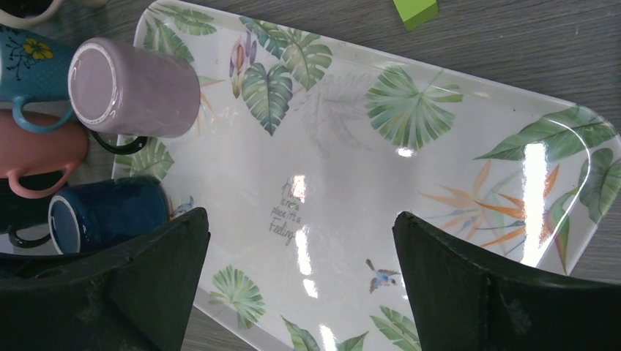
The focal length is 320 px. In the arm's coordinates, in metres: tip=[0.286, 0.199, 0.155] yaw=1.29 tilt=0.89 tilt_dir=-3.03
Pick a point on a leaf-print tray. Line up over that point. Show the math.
Leaf-print tray: at (346, 135)
Where the gripper would land: (369, 189)
Error right in the image ≈ -0.021 m
Error up in the image ≈ 0.046 m
Image right, in the arm's axes = (cos(yaw), sin(yaw)) = (cos(1.29), sin(1.29)) = (0.277, 0.961)
Image up, in the arm's axes = (-sin(yaw), cos(yaw)) = (-0.961, 0.277)
Move = error right · image right + error up · image up = -0.021 · (0.277, 0.961) + 0.046 · (-0.961, 0.277) = (-0.050, -0.007) m
Goal = tip + move = (0.286, 0.199) + (-0.050, -0.007) = (0.236, 0.192) m
Distance to move = √((-0.050)² + (-0.007)²) = 0.050 m
Lined up before the move (within 0.02 m)? 0.050 ≥ 0.02, so no
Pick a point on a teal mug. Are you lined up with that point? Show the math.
Teal mug: at (35, 58)
Where the gripper would land: (369, 189)
Error right in the image ≈ -0.343 m
Error up in the image ≈ 0.134 m
Image right, in the arm's axes = (cos(yaw), sin(yaw)) = (cos(1.29), sin(1.29)) = (0.277, 0.961)
Image up, in the arm's axes = (-sin(yaw), cos(yaw)) = (-0.961, 0.277)
Move = error right · image right + error up · image up = -0.343 · (0.277, 0.961) + 0.134 · (-0.961, 0.277) = (-0.224, -0.293) m
Goal = tip + move = (0.286, 0.199) + (-0.224, -0.293) = (0.062, -0.094) m
Distance to move = √((-0.224)² + (-0.293)²) = 0.369 m
Lined up (within 0.02 m)? 0.369 ≥ 0.02, so no
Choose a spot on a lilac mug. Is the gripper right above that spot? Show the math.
Lilac mug: at (135, 88)
Where the gripper would land: (369, 189)
Error right in the image ≈ -0.185 m
Error up in the image ≈ 0.088 m
Image right, in the arm's axes = (cos(yaw), sin(yaw)) = (cos(1.29), sin(1.29)) = (0.277, 0.961)
Image up, in the arm's axes = (-sin(yaw), cos(yaw)) = (-0.961, 0.277)
Move = error right · image right + error up · image up = -0.185 · (0.277, 0.961) + 0.088 · (-0.961, 0.277) = (-0.136, -0.153) m
Goal = tip + move = (0.286, 0.199) + (-0.136, -0.153) = (0.150, 0.046) m
Distance to move = √((-0.136)² + (-0.153)²) = 0.205 m
Lined up (within 0.02 m)? 0.205 ≥ 0.02, so no
